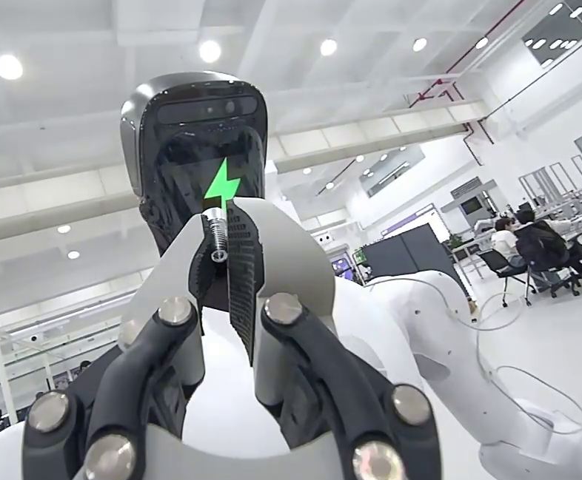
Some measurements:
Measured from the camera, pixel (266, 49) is 395.7 centimetres away.
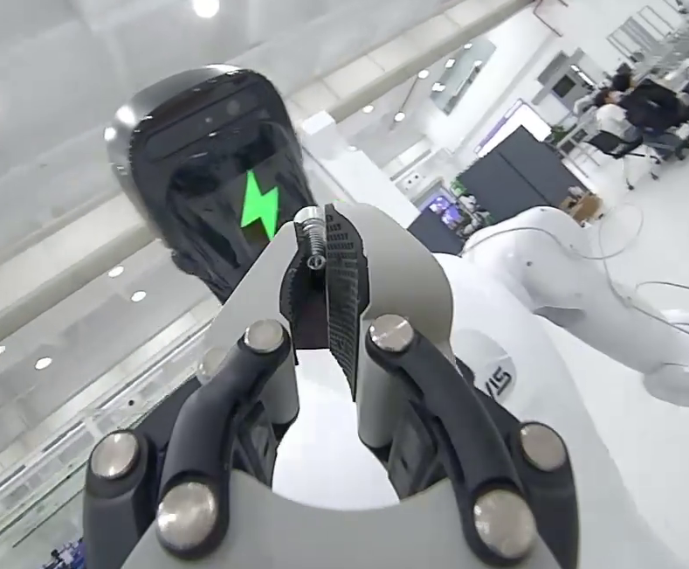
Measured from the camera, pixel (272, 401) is 8.8 centimetres away.
